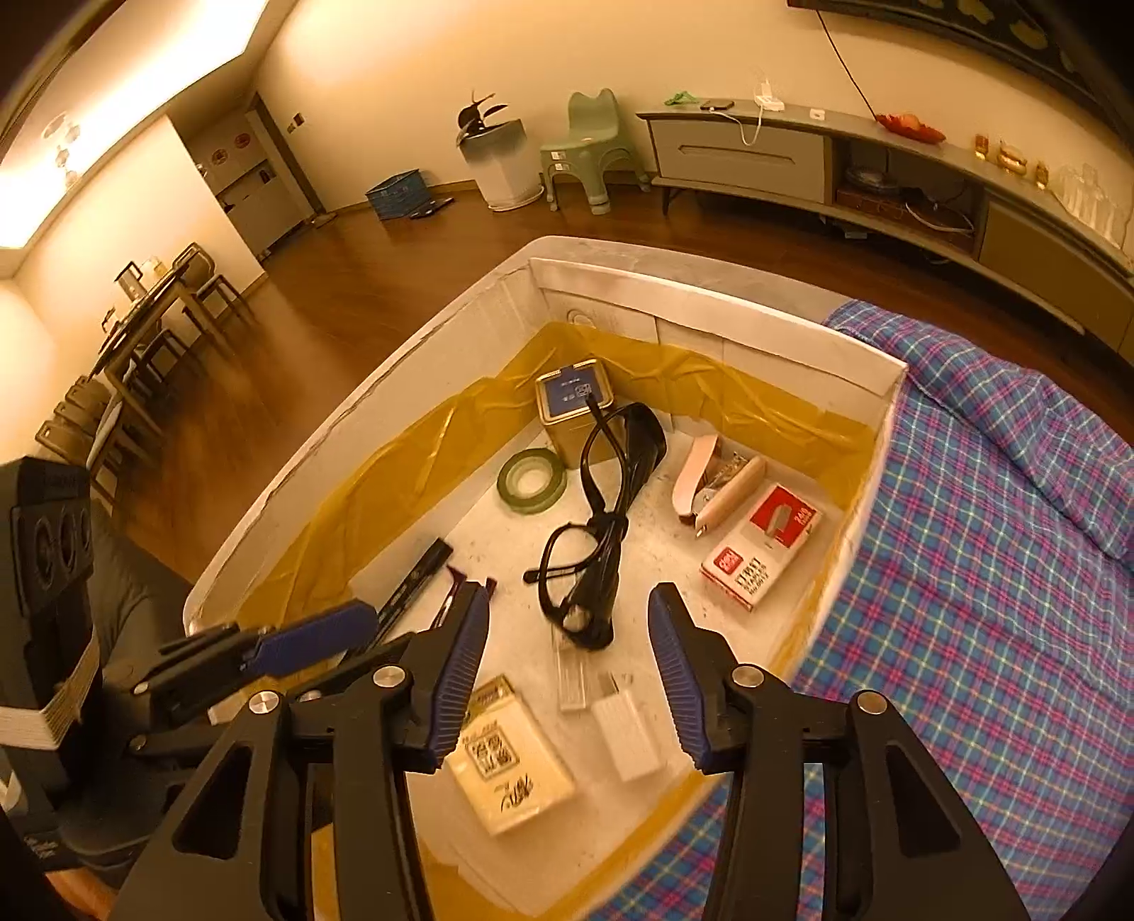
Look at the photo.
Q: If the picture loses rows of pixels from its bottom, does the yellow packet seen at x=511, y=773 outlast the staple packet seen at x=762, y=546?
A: no
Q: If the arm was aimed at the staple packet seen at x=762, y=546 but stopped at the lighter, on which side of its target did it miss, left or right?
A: left
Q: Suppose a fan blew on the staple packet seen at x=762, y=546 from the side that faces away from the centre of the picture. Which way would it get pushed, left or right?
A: left
